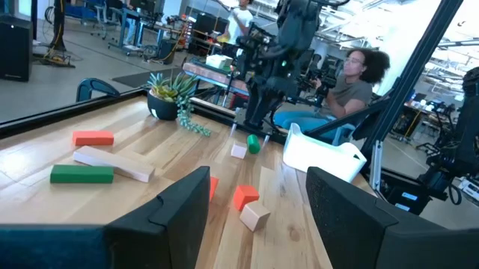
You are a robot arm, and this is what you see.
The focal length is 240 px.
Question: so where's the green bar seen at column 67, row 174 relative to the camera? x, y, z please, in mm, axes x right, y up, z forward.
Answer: (-236, -51, 326)

